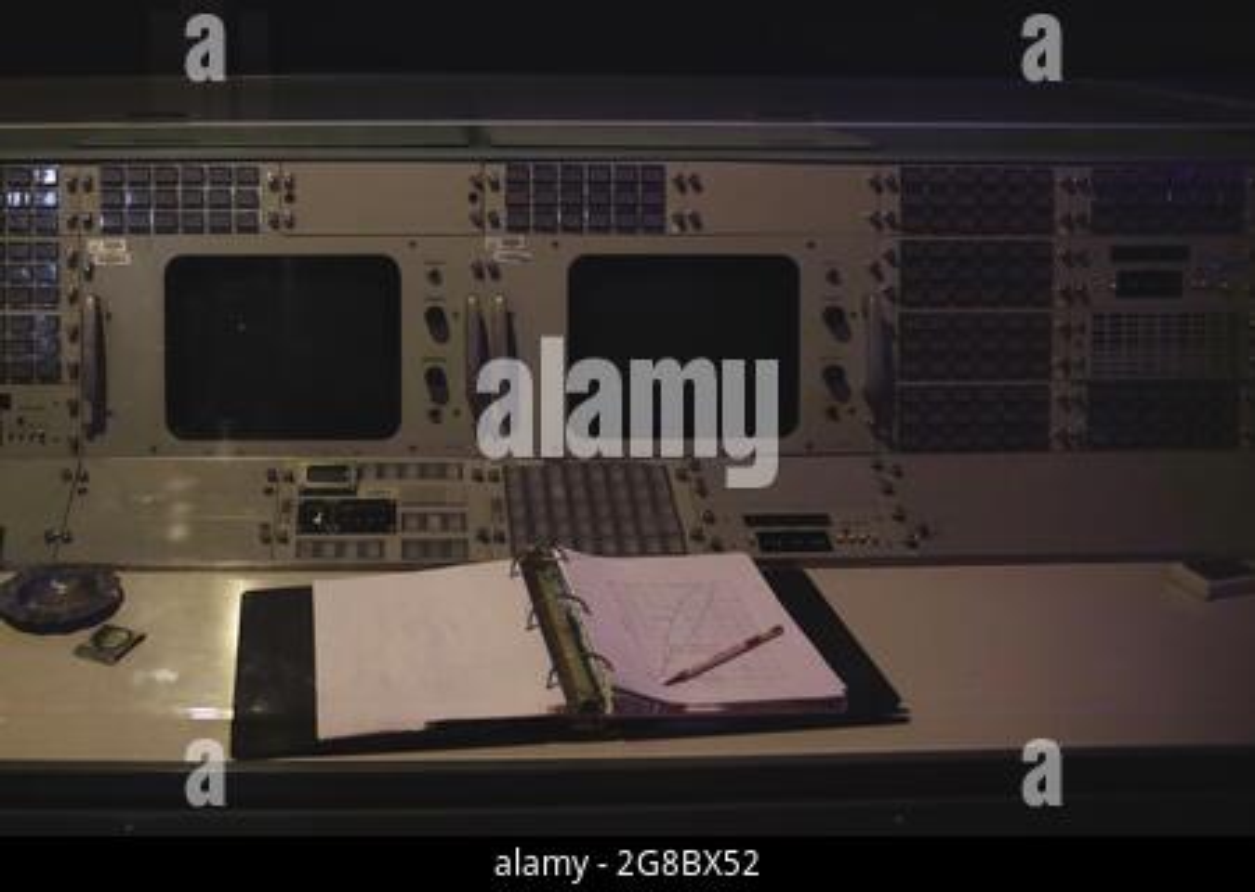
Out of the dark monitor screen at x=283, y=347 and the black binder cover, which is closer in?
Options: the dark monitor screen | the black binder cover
the black binder cover
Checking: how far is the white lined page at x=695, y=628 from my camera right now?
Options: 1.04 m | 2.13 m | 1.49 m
2.13 m
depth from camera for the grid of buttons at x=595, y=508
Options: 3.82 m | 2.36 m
2.36 m
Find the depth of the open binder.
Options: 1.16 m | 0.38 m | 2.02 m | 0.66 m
2.02 m
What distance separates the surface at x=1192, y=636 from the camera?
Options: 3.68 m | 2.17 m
2.17 m
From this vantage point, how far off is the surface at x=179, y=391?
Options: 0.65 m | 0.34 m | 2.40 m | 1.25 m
2.40 m
